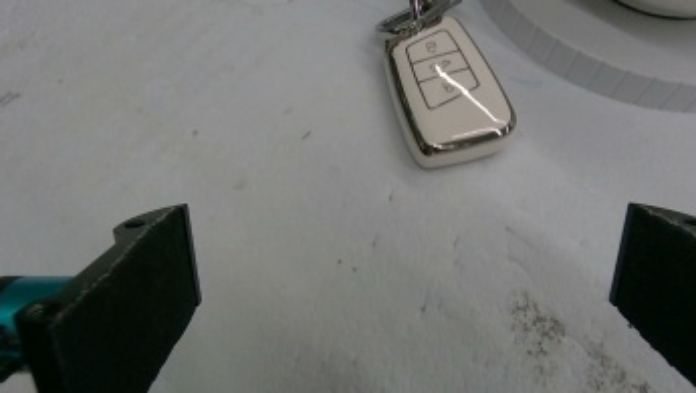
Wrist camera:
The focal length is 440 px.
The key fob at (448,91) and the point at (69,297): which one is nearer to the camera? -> The nearer one is the point at (69,297).
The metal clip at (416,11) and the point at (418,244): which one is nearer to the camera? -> The nearer one is the point at (418,244).
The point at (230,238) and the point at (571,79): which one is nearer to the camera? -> The nearer one is the point at (230,238).
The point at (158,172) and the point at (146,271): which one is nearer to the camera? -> The nearer one is the point at (146,271).
